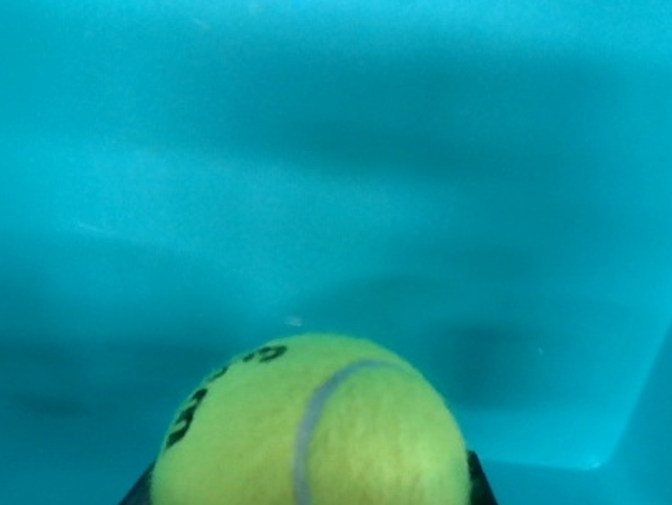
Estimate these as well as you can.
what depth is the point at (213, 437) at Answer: 4 in
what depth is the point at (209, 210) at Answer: 8 in
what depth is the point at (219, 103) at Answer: 7 in
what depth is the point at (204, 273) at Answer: 8 in
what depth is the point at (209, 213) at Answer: 8 in
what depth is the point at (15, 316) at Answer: 8 in
